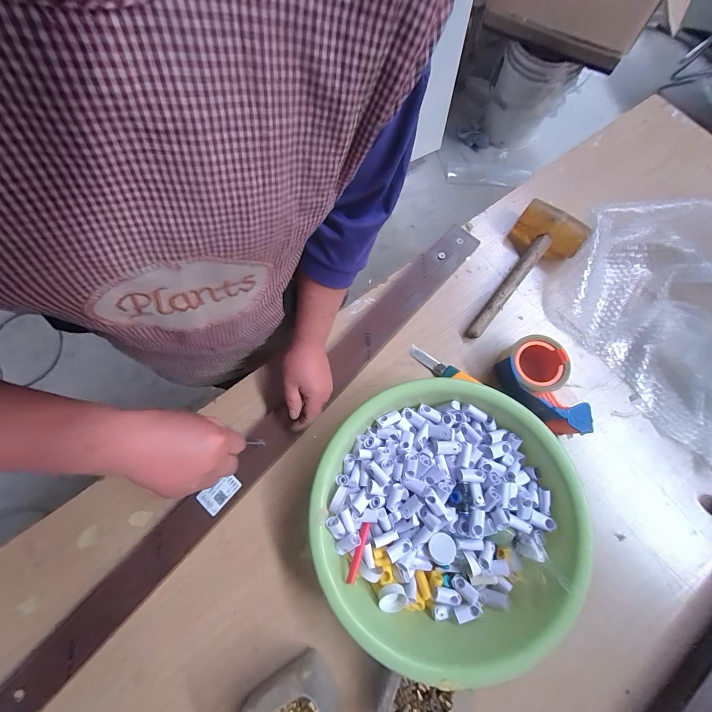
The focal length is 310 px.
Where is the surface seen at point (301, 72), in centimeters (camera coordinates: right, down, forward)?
(-2.8, -14.4, 16.0)

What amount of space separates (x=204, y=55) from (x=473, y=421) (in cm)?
45.9

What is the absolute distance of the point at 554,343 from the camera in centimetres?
49.5

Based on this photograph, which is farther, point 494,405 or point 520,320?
point 520,320

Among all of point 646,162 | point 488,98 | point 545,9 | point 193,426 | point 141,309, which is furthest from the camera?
point 488,98

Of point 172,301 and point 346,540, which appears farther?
point 346,540

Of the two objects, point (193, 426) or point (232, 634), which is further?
point (232, 634)

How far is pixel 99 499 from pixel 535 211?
0.879 meters

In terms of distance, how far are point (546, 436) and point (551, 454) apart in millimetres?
24

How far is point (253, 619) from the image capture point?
18.03 inches

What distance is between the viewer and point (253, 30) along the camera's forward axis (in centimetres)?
13.9

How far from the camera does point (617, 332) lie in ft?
1.752

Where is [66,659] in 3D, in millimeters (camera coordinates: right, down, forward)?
(-410, 430, 445)

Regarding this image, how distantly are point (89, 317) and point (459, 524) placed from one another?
1.510 feet

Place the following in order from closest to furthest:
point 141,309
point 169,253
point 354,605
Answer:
point 169,253 → point 141,309 → point 354,605

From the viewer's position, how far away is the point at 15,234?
157mm

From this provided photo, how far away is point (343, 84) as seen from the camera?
16.9 cm

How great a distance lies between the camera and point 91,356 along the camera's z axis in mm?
1447

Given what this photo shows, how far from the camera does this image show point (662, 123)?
673 mm

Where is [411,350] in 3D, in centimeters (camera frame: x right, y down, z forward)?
(9.7, -1.0, 55.5)

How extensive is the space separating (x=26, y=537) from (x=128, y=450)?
1.434 feet

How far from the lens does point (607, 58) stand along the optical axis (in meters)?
1.074

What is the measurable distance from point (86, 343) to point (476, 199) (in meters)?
1.981
